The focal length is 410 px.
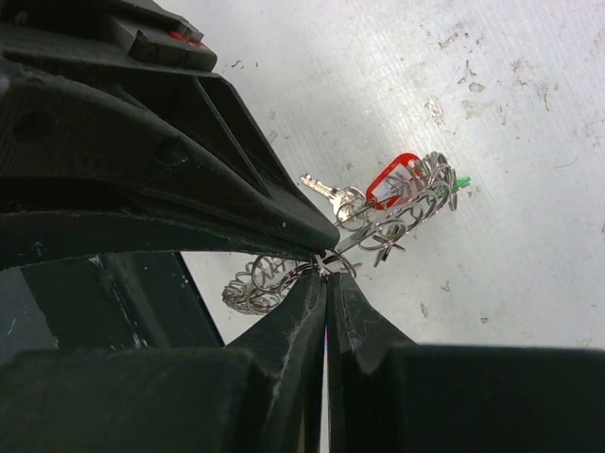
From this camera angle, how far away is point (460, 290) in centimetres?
29.7

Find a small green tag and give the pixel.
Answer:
(462, 181)

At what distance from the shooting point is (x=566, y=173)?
0.906 feet

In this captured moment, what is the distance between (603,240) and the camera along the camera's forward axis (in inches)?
10.82

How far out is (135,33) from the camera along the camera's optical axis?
0.117 m

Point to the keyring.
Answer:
(409,206)

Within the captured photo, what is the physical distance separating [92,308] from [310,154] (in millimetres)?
224

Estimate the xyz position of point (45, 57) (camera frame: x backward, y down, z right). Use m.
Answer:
(-0.083, -0.033, -0.050)

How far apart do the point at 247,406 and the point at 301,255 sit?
0.113 m

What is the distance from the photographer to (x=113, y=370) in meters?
0.034

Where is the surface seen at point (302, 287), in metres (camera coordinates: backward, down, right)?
(-0.119, 0.017, 0.000)

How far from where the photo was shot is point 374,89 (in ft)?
0.977

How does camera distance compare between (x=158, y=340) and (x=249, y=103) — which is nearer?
(x=249, y=103)

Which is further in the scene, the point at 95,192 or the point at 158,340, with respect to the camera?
the point at 158,340

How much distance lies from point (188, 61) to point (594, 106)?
27.6 cm

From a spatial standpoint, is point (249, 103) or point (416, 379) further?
point (249, 103)

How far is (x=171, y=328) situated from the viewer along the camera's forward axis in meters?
0.345

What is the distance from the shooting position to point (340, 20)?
0.980 ft

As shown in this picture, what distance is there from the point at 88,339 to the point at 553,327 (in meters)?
0.372
